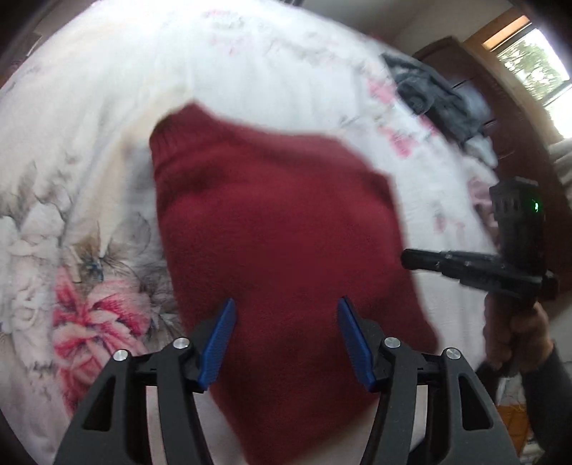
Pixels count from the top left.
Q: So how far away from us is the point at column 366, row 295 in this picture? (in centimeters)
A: 15.9
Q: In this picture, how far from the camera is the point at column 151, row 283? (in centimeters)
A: 13.0
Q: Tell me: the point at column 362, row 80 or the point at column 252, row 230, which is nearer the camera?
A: point at column 252, row 230
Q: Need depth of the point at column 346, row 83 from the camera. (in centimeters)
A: 41.5
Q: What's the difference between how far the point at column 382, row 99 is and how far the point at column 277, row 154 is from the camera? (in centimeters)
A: 27.7
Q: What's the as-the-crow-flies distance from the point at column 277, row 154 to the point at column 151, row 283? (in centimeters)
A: 14.1
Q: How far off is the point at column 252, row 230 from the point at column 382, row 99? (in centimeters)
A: 56.0
